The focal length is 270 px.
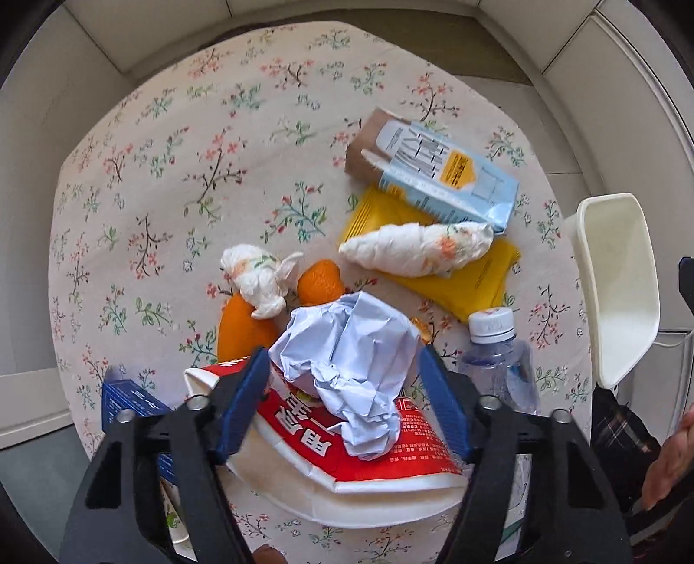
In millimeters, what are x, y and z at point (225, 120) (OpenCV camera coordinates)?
(-108, -145, 187)

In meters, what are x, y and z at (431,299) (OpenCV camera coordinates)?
(0.058, 0.010, 0.179)

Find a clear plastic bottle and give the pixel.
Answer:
(499, 360)

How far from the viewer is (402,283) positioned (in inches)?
7.03

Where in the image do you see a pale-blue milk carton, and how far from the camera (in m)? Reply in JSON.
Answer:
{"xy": [447, 178], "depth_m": 0.162}

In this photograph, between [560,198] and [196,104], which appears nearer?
[196,104]

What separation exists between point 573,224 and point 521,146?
105mm

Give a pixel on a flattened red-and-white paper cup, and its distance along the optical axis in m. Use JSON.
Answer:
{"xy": [391, 456], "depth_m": 0.105}

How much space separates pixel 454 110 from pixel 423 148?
0.092 m

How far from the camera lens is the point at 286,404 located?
0.113 m

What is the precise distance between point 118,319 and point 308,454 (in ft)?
0.712

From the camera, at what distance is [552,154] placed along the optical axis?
0.480 meters

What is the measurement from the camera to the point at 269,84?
0.625 feet

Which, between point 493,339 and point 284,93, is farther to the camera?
point 284,93

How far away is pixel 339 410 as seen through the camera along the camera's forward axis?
10.7 cm

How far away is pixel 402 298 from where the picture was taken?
185mm

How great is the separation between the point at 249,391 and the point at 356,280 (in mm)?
114

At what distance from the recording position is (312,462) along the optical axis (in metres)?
0.095

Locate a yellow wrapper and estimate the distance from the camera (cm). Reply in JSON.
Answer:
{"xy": [469, 282], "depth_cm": 17.7}

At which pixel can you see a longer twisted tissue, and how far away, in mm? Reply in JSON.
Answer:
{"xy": [417, 252], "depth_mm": 147}

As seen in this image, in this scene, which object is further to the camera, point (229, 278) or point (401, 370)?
point (229, 278)

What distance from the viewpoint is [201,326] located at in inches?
7.18
